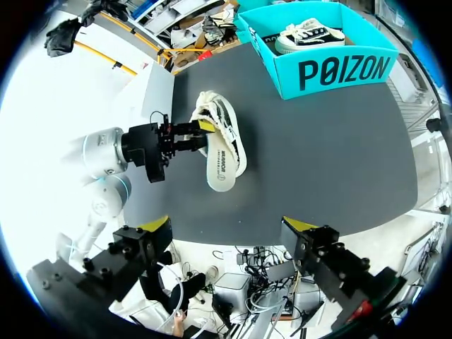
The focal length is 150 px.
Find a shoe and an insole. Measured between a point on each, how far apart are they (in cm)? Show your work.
Shoe: pixel (210, 273), depth ≈ 115.5 cm
Insole: pixel (222, 167), depth ≈ 29.8 cm
Gap in the image plane ≈ 101.4 cm
Depth gap = 115.5 − 29.8 = 85.7 cm
Total distance = √(gap in the image plane² + depth gap²) = √(101.4² + 85.7²) = 132.8 cm
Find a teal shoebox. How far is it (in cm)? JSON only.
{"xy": [305, 72], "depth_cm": 23.5}
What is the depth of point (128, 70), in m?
0.97
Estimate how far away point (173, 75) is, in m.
0.55
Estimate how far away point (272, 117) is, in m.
0.35
